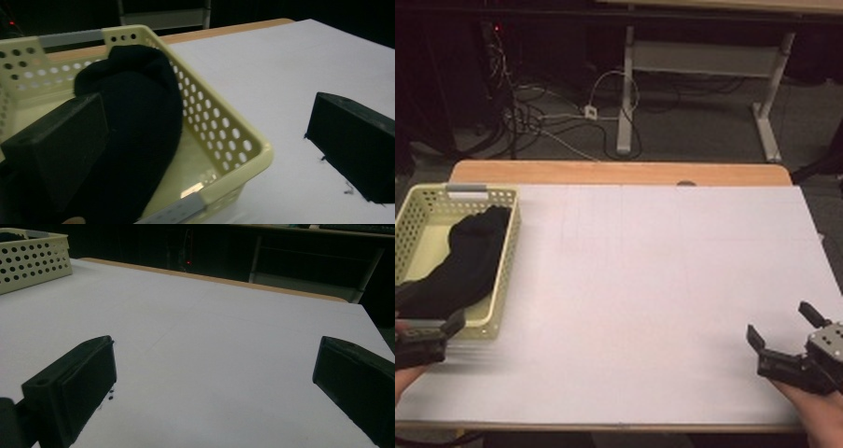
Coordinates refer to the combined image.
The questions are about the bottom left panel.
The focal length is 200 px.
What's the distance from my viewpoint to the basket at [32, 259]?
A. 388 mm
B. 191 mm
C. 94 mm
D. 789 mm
A.

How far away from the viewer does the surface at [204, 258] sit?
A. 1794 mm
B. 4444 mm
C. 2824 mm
A.

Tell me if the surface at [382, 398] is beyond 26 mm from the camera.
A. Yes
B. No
A.

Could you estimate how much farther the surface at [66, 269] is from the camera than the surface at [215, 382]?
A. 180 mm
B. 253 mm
B.

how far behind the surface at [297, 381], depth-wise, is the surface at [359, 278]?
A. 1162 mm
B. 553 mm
A.

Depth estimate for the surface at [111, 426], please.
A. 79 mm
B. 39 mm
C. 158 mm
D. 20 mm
C.

